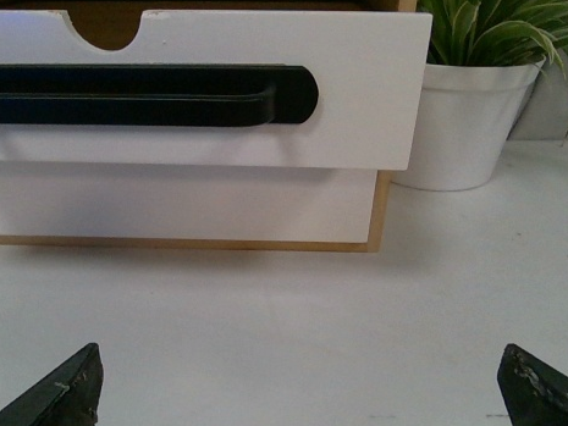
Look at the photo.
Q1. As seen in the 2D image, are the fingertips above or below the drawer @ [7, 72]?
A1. below

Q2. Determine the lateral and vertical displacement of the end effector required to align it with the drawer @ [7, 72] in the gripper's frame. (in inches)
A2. left: 5.3 inches, up: 0.9 inches

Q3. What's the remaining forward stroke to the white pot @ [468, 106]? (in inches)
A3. 15.4 inches

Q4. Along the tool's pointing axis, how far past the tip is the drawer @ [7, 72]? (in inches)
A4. 7.2 inches

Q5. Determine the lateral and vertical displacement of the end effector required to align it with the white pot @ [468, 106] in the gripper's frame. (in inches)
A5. right: 7.8 inches, down: 1.8 inches

